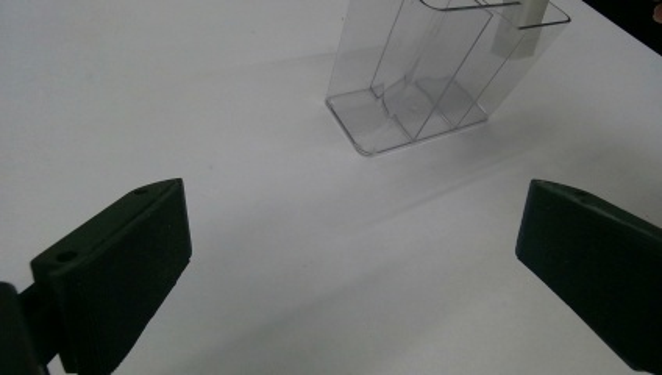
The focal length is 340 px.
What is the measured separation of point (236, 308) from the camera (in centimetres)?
15.3

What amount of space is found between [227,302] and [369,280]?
0.232ft

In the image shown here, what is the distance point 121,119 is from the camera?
0.198 metres

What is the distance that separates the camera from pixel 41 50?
0.703ft

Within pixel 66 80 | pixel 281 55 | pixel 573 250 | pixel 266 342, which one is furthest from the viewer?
pixel 281 55

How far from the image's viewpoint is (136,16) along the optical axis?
9.93 inches

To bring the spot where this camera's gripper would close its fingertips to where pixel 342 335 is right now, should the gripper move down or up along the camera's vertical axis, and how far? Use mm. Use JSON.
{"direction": "down", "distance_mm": 62}

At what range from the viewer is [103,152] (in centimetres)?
18.4

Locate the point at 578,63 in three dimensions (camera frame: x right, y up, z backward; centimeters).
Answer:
(27.0, 13.4, -36.4)

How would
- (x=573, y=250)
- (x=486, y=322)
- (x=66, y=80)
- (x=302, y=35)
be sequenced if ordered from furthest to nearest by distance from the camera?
(x=302, y=35), (x=66, y=80), (x=486, y=322), (x=573, y=250)

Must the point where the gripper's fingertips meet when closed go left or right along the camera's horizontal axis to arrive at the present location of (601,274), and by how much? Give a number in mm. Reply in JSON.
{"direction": "right", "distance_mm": 48}

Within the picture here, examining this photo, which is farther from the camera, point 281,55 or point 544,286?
point 281,55

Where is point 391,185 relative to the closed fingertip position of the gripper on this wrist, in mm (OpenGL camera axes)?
(28, 8, -101)

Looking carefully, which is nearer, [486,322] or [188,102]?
[486,322]

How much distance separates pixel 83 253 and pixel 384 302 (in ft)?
0.468

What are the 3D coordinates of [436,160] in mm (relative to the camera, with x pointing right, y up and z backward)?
(74, 19, -234)

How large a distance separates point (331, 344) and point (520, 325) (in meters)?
0.104

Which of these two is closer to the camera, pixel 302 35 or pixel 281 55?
pixel 281 55

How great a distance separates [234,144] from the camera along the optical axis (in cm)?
20.5

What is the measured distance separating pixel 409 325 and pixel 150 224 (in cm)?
13.8

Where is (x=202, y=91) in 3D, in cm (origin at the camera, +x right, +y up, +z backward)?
(-8.5, 6.3, -22.4)

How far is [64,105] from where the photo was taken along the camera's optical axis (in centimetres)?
19.5

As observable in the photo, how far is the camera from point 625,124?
31.6 centimetres

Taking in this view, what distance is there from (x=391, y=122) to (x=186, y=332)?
0.499 ft

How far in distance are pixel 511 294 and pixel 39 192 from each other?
25.1cm

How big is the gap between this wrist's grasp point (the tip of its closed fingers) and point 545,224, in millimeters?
52

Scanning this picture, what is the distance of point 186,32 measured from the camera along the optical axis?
0.254m
